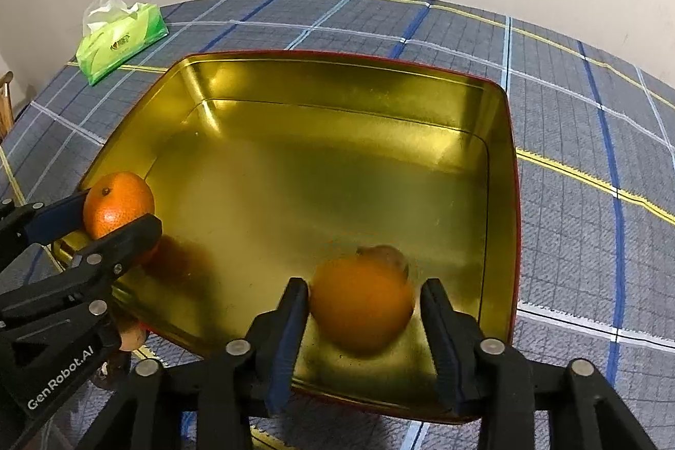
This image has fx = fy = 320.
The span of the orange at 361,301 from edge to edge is 1.5 inches.
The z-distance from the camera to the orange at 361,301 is 4.1 inches.
